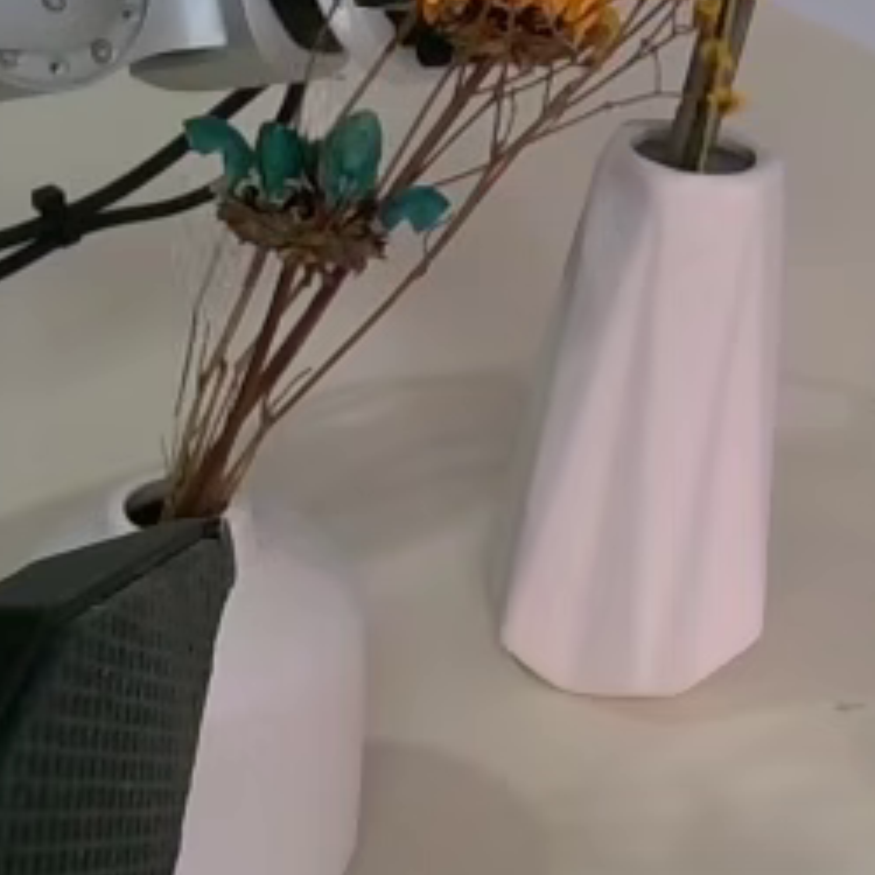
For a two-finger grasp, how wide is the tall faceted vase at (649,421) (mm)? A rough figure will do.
Somewhere near 59 mm.
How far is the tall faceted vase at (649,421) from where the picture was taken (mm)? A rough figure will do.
The depth is 333 mm.
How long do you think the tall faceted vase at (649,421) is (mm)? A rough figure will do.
It comes to about 148 mm.
